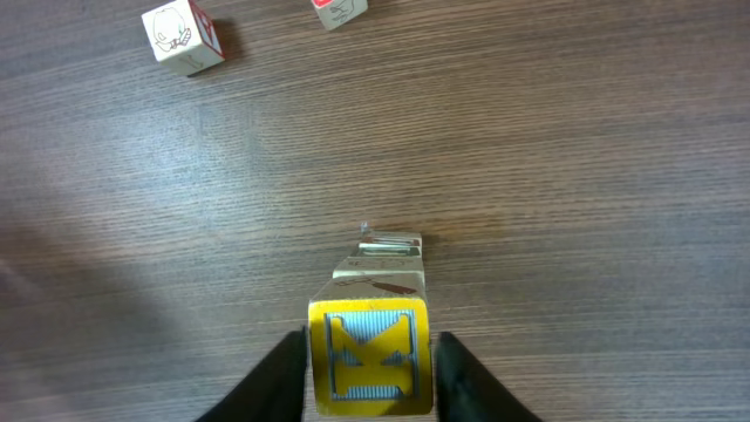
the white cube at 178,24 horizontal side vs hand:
left
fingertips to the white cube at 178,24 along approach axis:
17.5cm
